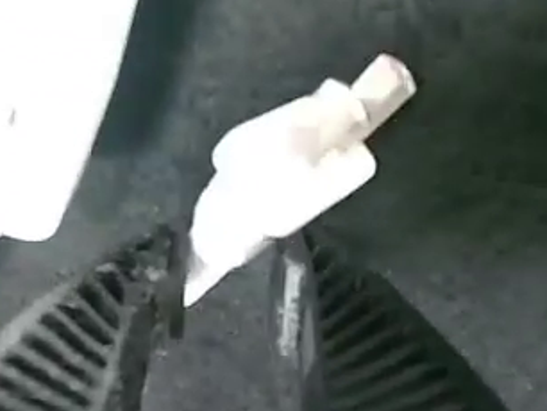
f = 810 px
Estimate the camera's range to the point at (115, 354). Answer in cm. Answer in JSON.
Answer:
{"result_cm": 10.3}
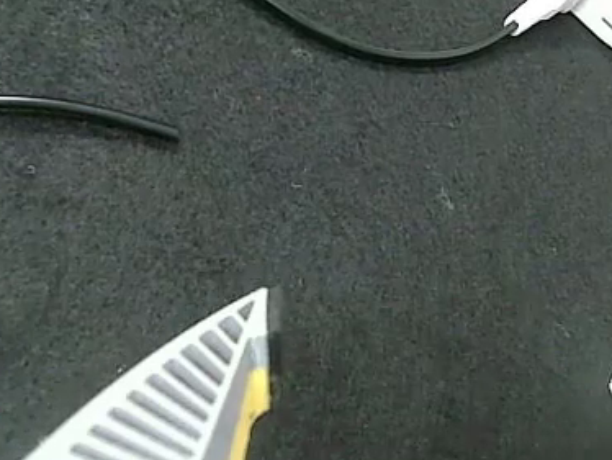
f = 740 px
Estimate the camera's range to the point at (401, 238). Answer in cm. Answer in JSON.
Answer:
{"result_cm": 21.1}
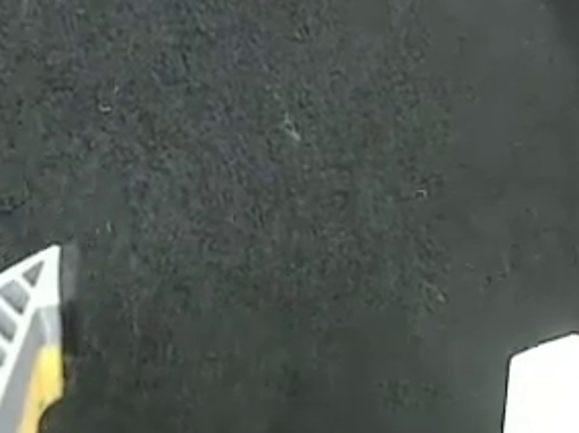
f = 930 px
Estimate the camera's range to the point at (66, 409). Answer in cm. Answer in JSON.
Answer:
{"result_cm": 17.2}
